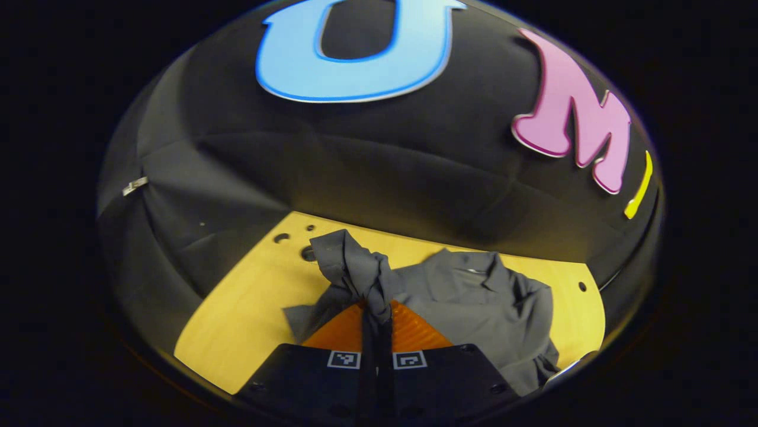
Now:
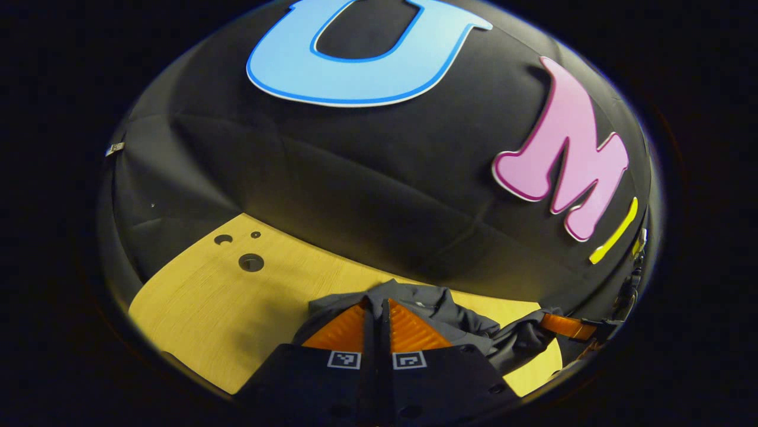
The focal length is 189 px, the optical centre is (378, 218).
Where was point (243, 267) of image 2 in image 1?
[304, 259]
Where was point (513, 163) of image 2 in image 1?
[530, 124]
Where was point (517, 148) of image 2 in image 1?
[529, 111]
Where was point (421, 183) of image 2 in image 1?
[455, 154]
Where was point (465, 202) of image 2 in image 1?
[497, 166]
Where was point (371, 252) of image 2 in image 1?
[422, 226]
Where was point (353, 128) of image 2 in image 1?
[383, 117]
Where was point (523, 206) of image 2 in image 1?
[550, 162]
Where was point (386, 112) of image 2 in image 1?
[408, 98]
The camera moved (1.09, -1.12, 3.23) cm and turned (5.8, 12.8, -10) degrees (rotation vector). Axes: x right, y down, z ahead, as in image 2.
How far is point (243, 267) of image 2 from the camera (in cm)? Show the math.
Same point in image 1: (304, 259)
Lens distortion: too large to triangulate
Depth by eye ≈ 29.4 cm
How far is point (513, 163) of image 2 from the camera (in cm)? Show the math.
Same point in image 1: (530, 124)
Lens distortion: too large to triangulate
Depth by eye ≈ 19.4 cm
